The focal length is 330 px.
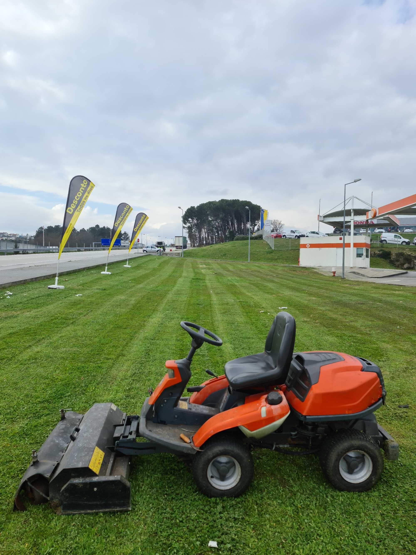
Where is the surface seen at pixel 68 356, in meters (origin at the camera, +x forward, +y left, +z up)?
(5.01, 2.15, -1.21)

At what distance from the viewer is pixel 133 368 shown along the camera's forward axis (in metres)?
4.70

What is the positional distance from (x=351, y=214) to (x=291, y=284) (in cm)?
2398

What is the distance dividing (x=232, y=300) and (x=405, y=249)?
38248 mm

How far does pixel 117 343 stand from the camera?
575 centimetres

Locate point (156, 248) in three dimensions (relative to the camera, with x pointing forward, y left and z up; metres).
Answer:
(61.38, 9.65, 5.36)

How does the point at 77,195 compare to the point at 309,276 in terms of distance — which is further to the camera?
the point at 309,276

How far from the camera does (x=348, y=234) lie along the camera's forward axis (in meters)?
38.6

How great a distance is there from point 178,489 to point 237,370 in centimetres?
99

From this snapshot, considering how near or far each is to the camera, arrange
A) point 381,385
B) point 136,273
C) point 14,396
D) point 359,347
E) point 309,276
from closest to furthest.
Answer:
point 381,385 → point 14,396 → point 359,347 → point 136,273 → point 309,276

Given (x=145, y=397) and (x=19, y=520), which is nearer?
(x=19, y=520)

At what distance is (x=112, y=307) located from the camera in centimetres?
857

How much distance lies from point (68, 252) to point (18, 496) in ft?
149

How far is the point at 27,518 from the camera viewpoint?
7.14 feet

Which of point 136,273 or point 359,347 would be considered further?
point 136,273

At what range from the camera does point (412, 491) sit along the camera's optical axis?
252cm

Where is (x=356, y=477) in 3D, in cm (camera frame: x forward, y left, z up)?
(257, -117, -158)

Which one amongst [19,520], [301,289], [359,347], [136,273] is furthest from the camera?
[136,273]

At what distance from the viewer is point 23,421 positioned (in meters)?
3.24

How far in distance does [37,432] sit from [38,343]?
2.76m

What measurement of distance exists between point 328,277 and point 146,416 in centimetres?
2338

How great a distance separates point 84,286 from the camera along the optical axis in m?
11.8

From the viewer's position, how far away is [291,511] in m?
2.31
